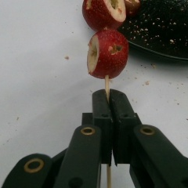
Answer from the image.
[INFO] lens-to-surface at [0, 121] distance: 0.135 metres
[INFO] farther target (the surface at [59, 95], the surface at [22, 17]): The surface at [22, 17]
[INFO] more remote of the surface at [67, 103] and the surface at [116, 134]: The surface at [67, 103]
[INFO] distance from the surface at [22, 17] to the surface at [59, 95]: 0.139 metres
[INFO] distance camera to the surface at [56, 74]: 0.171 metres
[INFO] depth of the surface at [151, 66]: 0.194 metres
